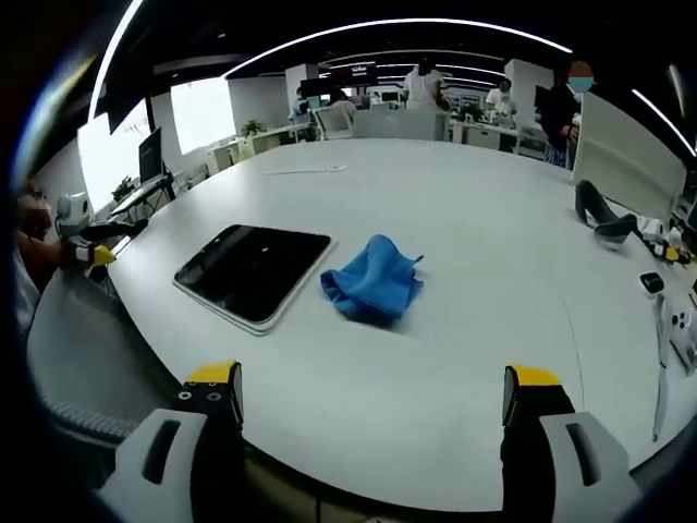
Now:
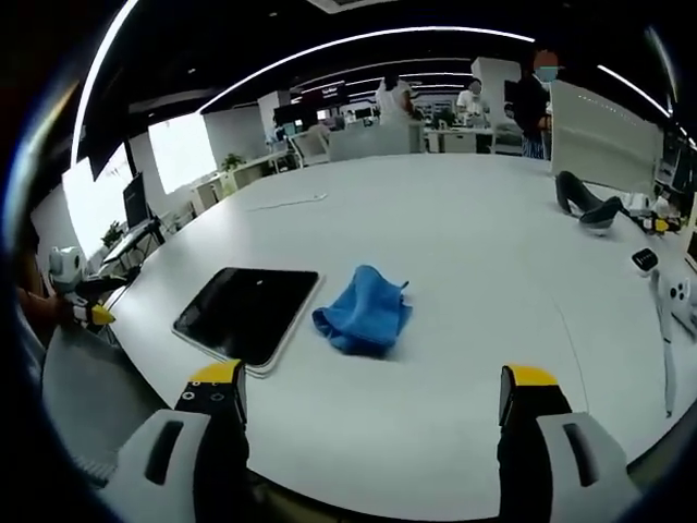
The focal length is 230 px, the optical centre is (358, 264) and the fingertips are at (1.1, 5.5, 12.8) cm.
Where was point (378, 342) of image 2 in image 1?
[386, 311]
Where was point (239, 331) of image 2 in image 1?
[241, 288]
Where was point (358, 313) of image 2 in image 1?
[368, 280]
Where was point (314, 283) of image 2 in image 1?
[325, 247]
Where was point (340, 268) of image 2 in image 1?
[353, 236]
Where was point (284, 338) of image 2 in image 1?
[289, 296]
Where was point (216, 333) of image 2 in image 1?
[217, 288]
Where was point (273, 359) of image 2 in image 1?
[275, 316]
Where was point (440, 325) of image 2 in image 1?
[449, 305]
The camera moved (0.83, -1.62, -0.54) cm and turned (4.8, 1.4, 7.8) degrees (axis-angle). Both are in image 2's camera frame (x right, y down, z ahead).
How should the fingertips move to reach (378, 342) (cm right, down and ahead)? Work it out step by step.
Same point in image 1: (386, 311)
Lens distortion: too large to triangulate
Estimated depth ≈ 19.1 cm
Right of the camera ≈ 1.7 cm
Down from the camera ≈ 6.8 cm
From the fingertips = (right, down, depth) − fingertips = (1.7, 6.8, 19.1) − (1.1, 5.5, 12.8) = (0.6, 1.3, 6.3) cm
Would the fingertips close on that exact spot? no
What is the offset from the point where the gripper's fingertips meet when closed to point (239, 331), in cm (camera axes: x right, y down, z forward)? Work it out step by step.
Same point in image 1: (241, 288)
Lens distortion: too large to triangulate
Estimated depth ≈ 24.6 cm
Right of the camera ≈ -14.7 cm
Down from the camera ≈ 8.3 cm
From the fingertips = (right, down, depth) − fingertips = (-14.7, 8.3, 24.6) − (1.1, 5.5, 12.8) = (-15.8, 2.8, 11.8) cm
Would the fingertips close on that exact spot? no
